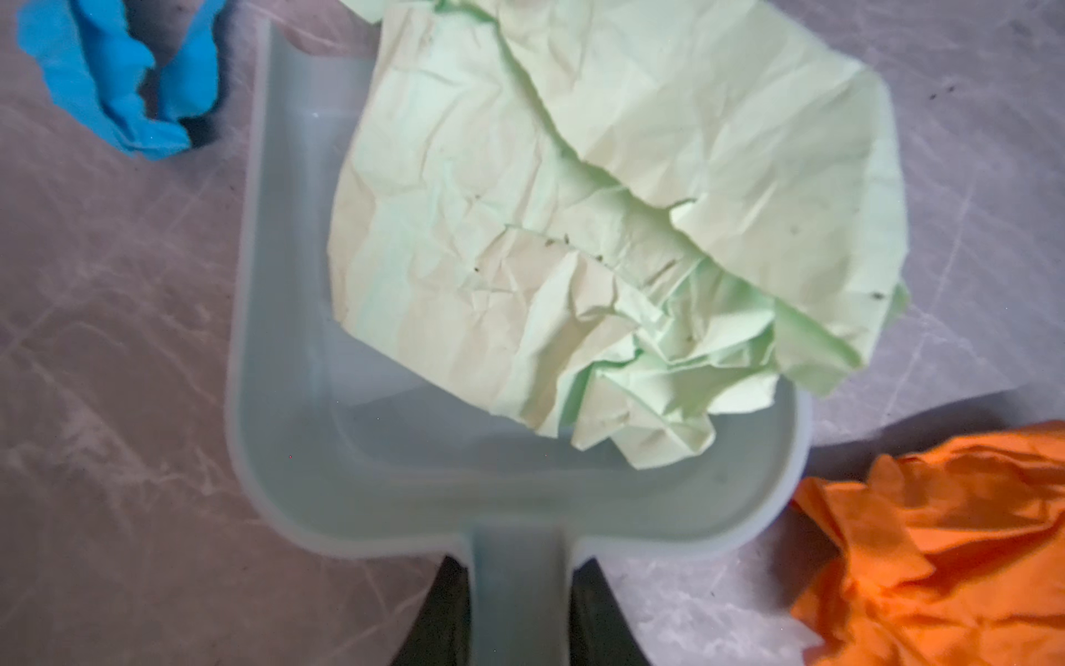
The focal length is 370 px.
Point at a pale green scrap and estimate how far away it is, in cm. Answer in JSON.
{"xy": [577, 231], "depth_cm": 8.4}
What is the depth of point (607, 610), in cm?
7.1
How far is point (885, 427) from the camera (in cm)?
10.6
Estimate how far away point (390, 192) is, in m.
0.084
